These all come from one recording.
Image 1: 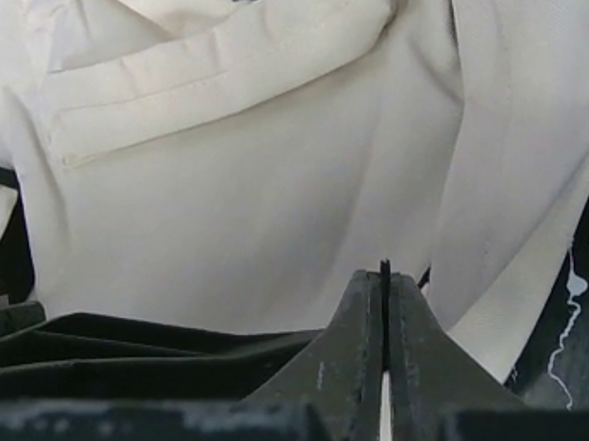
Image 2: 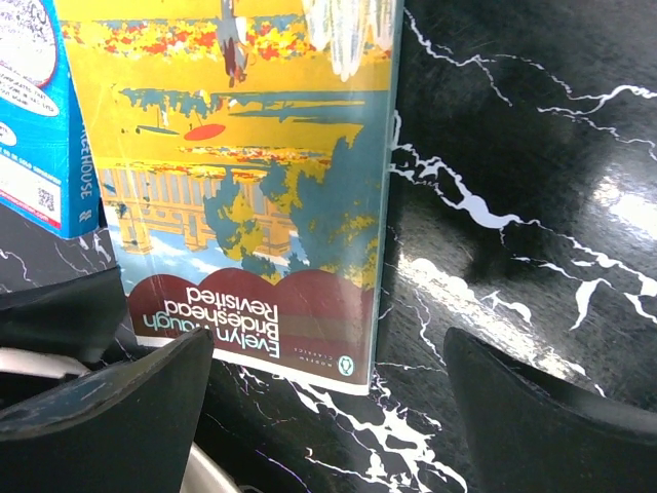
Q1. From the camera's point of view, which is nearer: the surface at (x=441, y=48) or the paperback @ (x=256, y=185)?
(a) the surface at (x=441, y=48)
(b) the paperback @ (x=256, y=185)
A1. a

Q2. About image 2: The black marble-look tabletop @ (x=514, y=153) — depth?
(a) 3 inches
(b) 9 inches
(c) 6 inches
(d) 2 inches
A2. c

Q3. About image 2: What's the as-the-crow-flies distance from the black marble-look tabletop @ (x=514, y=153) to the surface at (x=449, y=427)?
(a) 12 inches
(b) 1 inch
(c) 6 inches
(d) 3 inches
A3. c

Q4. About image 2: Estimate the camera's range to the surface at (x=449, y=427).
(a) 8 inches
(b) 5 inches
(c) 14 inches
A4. a

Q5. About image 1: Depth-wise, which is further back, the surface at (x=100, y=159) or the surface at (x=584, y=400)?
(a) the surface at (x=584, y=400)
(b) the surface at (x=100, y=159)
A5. b

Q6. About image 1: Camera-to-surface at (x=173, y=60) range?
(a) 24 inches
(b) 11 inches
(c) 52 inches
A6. b

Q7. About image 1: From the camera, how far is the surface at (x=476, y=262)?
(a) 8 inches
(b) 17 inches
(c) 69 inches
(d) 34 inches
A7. a

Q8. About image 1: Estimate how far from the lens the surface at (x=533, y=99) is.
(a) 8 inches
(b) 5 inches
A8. a

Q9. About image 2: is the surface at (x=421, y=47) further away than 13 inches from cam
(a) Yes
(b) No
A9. b

